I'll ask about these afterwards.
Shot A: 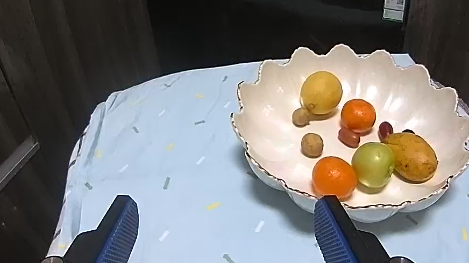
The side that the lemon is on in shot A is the right.
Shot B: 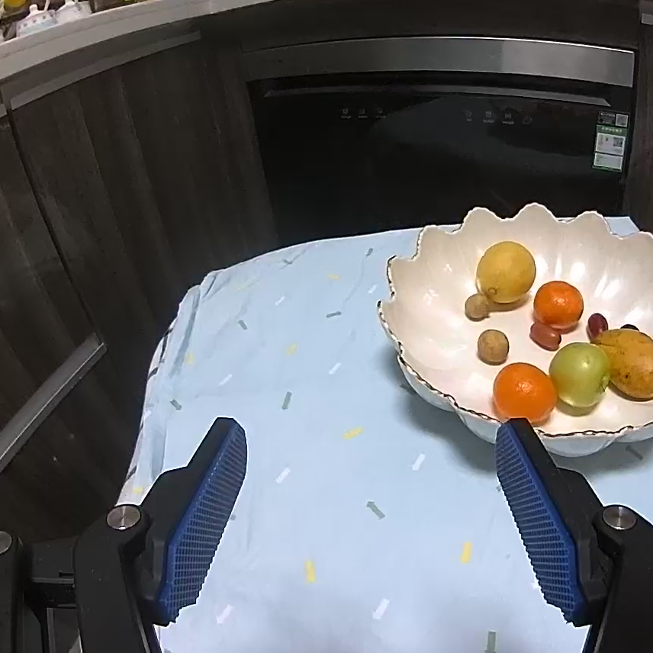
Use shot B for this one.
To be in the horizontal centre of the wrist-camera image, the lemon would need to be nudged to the left.
